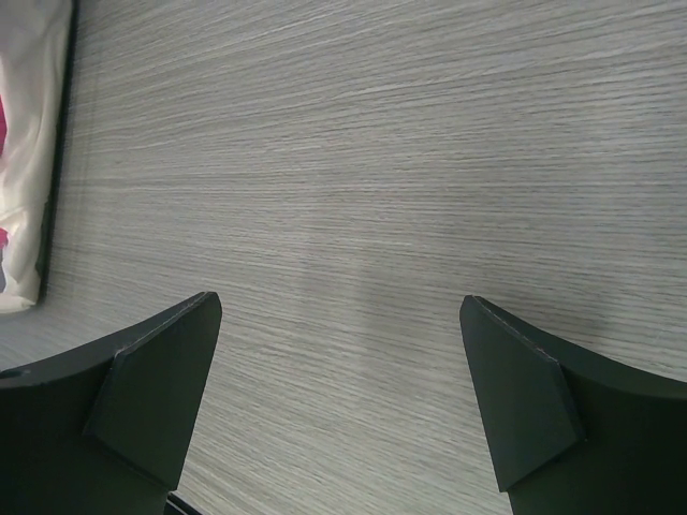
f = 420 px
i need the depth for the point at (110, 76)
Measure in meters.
I'd say 0.395 meters.
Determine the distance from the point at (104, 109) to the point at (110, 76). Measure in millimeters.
Straight line: 32 millimeters.
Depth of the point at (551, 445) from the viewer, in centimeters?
It's 8.6 centimeters away.
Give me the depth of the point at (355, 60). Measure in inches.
9.3 inches or so.
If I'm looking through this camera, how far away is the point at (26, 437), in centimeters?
6.2 centimeters, roughly.
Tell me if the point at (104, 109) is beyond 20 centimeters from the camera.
Yes.
